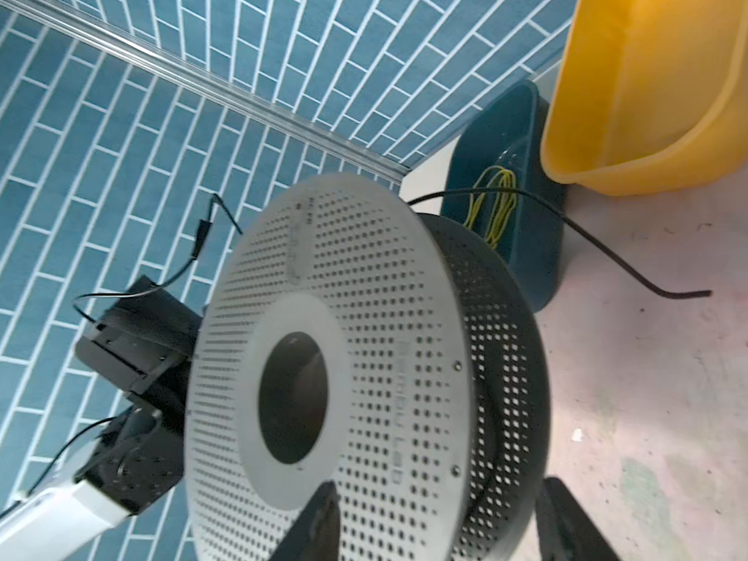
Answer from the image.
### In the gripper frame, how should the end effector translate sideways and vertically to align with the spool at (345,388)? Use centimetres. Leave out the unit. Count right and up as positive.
-3.4, -2.9

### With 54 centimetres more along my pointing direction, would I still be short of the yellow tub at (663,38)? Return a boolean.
False

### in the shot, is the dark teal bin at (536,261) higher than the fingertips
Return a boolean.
True

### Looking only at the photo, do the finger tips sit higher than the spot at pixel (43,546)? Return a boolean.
True

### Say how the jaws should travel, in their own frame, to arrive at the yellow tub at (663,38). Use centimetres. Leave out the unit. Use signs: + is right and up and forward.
+21.0, +9.0, +35.2

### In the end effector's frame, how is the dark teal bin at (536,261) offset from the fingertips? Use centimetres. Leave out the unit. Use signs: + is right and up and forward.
+9.9, -8.2, +27.8

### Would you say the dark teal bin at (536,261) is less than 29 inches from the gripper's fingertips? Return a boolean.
True

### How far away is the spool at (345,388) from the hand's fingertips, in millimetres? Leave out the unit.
79

